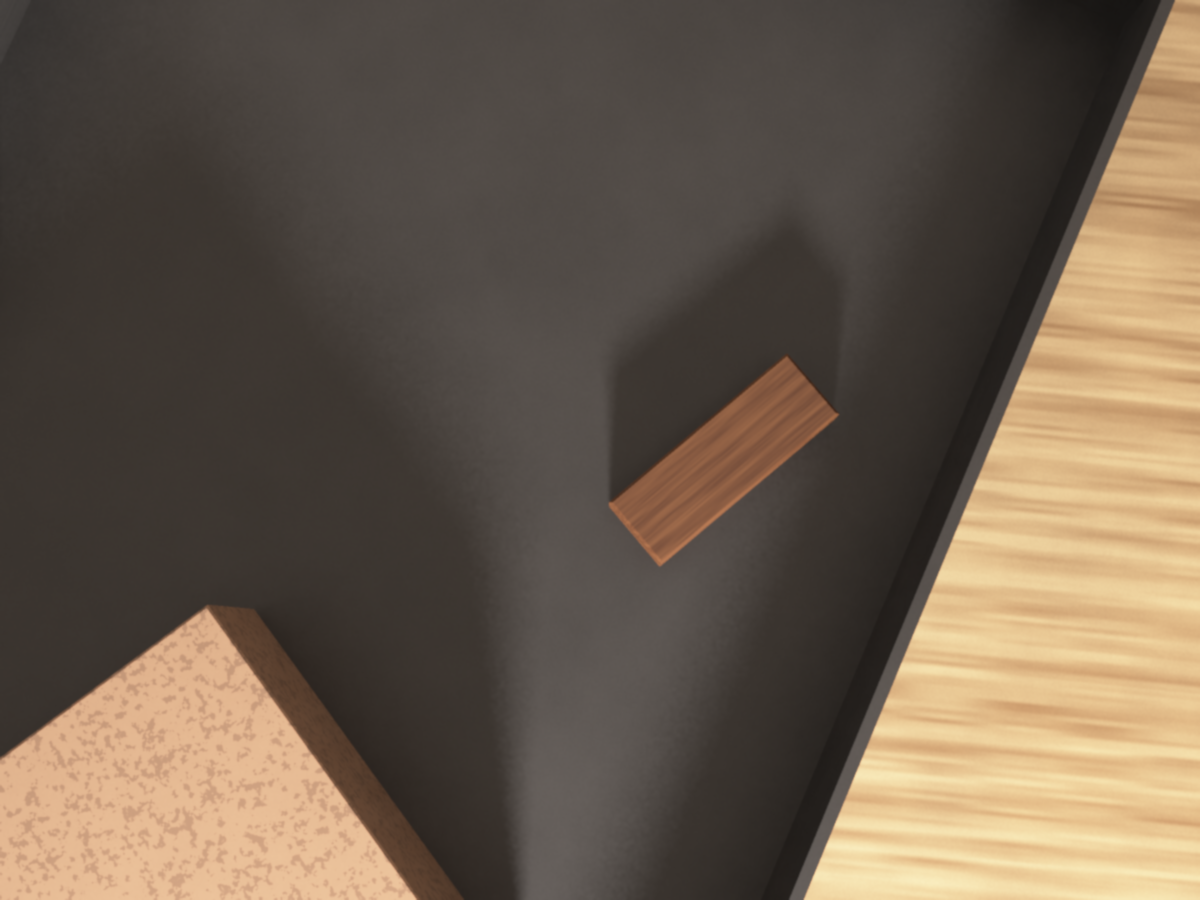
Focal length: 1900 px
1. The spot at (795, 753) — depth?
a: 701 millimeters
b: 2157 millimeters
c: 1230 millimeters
a
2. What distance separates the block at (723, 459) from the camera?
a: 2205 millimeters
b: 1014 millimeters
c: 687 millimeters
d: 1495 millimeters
c
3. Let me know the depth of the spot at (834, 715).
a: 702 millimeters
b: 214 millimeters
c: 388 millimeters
a
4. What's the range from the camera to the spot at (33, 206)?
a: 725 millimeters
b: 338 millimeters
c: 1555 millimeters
a
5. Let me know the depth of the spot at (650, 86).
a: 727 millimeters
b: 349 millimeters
a
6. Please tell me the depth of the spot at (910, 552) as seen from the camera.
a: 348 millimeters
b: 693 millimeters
b
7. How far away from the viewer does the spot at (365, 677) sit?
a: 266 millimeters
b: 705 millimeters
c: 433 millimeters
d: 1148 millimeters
b
